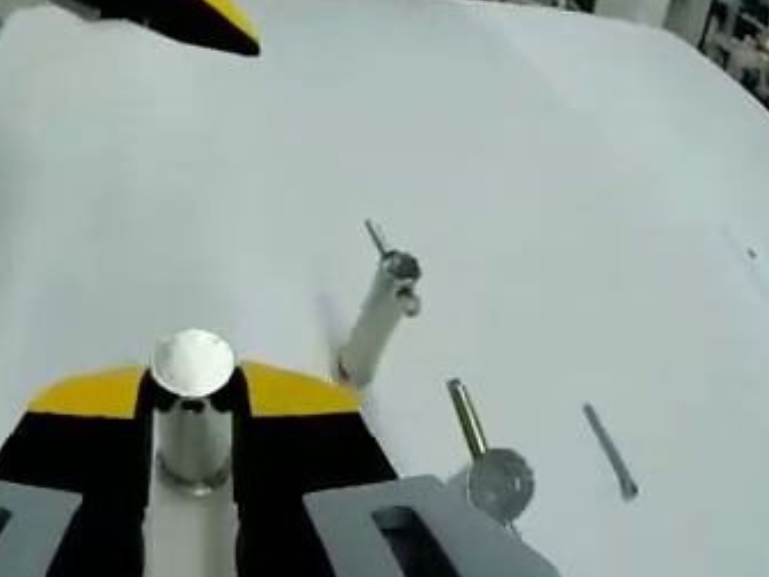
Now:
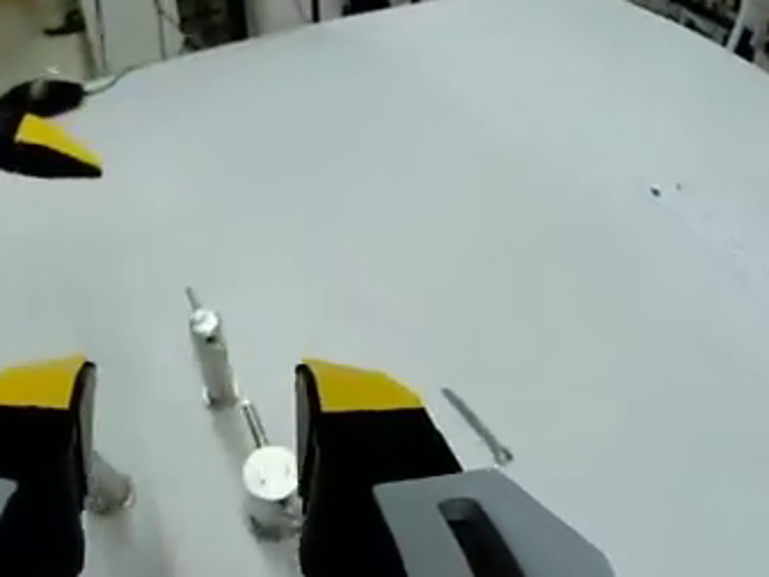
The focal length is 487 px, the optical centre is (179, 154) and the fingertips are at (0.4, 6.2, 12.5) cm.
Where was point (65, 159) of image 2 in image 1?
[217, 20]
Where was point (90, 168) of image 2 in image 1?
[244, 40]
